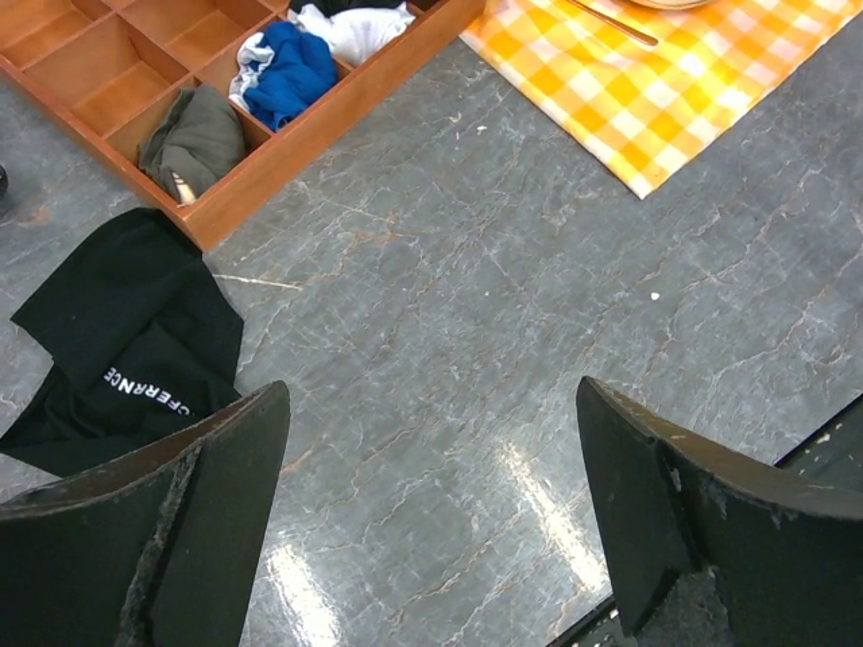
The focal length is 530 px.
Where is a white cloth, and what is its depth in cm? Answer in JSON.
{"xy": [355, 34], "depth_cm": 41.4}
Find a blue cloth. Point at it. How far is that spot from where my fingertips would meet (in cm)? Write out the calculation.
Where the fingertips would meet: at (432, 391), depth ≈ 14.9 cm
Blue cloth: at (298, 77), depth ≈ 39.1 cm
Forward = object depth - fingertip depth = 39.1 - 14.9 = 24.2 cm
Right of the fingertips ≈ -10.3 cm
Down from the fingertips ≈ -20.4 cm
Distance = √(forward² + right² + down²) = √(24.2² + (-10.3)² + (-20.4)²) = 33.3 cm
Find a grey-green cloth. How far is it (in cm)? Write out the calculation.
Position in the image: (198, 144)
Opposite edges: (154, 181), (230, 105)
Apparent size = √((230 - 154)² + (181 - 105)²) = 107 px
Real size ≈ 7.6 cm
Distance from the camera = focal length × real size / apparent size = 530 × 7.6 / 107 = 37.6 cm
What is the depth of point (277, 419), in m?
0.135
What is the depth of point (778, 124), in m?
0.496
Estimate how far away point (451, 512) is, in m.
0.348
